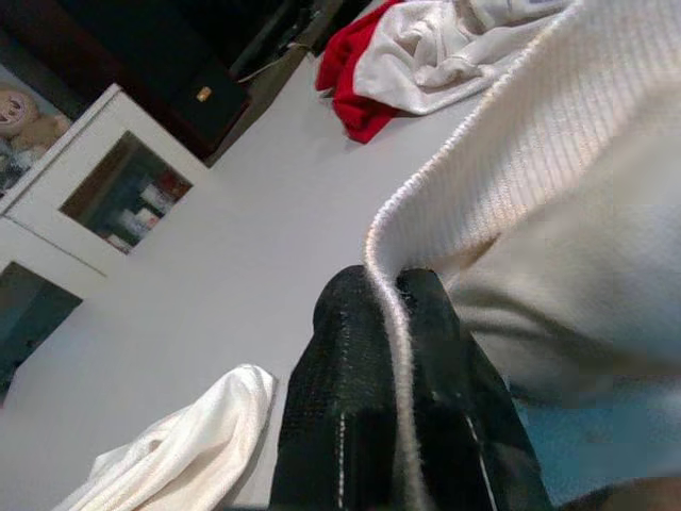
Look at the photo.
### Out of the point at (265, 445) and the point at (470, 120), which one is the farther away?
The point at (265, 445).

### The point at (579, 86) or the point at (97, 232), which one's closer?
The point at (579, 86), by the look of it.

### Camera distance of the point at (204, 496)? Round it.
23cm or so.

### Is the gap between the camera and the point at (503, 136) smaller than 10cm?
Yes.

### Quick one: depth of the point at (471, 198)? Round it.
8cm.

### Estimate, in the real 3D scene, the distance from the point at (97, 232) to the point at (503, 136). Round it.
Approximately 111cm.

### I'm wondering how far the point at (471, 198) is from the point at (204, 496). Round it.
About 23cm, straight-line.

